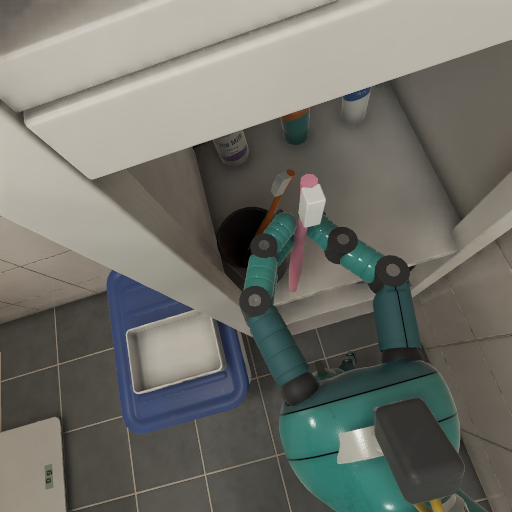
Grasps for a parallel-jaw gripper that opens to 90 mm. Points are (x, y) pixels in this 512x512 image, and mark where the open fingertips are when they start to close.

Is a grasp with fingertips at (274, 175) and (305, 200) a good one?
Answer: Yes

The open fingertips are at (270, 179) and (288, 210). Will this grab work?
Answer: Yes

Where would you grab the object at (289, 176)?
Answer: [[263, 189], [304, 194]]

